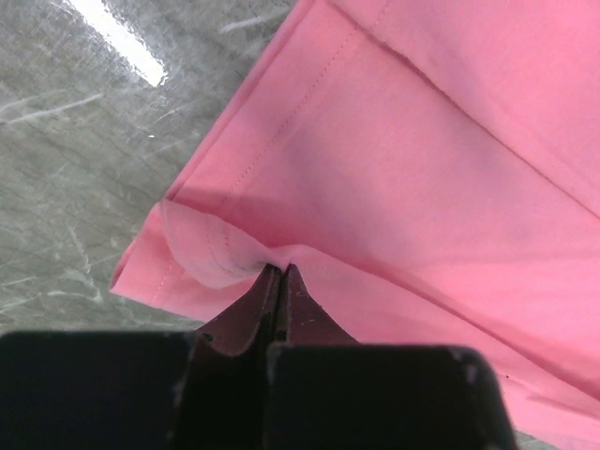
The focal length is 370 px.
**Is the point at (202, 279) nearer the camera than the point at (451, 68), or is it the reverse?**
The point at (451, 68).

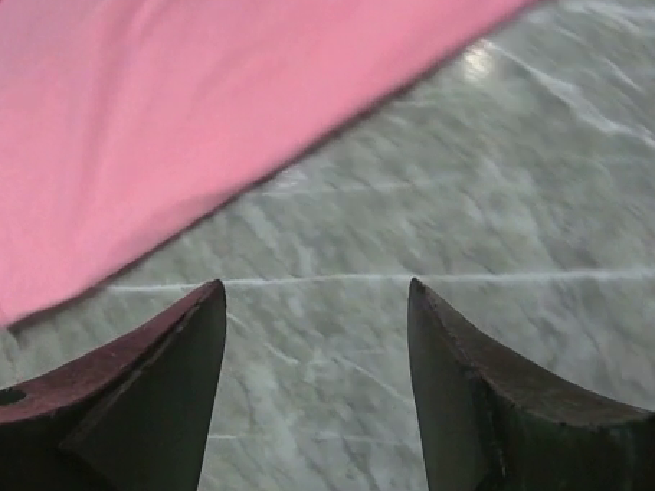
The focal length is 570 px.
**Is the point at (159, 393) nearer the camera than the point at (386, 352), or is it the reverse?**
The point at (159, 393).

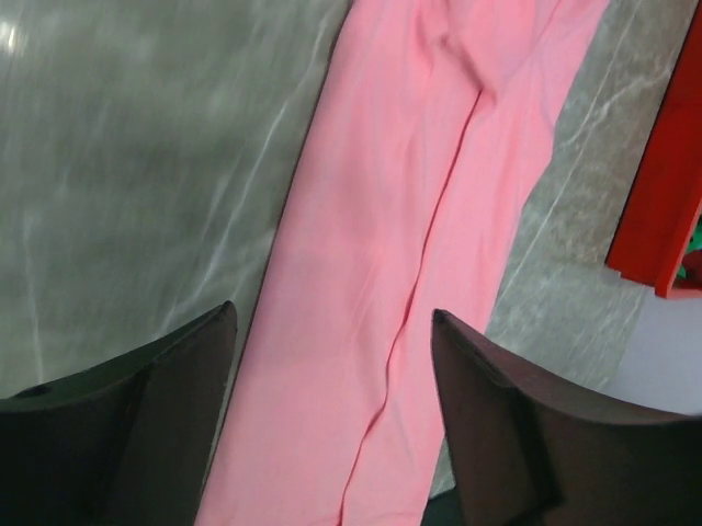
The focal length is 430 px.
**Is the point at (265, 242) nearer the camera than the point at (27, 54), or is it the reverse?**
The point at (27, 54).

